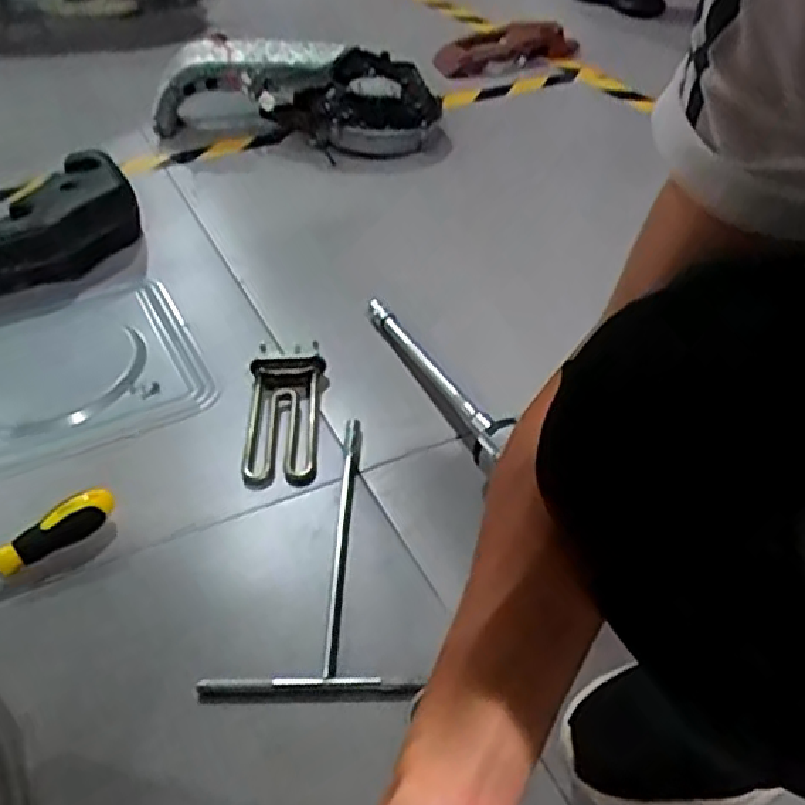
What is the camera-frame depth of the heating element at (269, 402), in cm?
82.4
